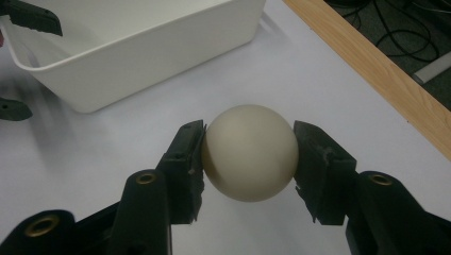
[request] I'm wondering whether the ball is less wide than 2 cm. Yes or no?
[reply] No
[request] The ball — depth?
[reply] 8.4 cm or so.
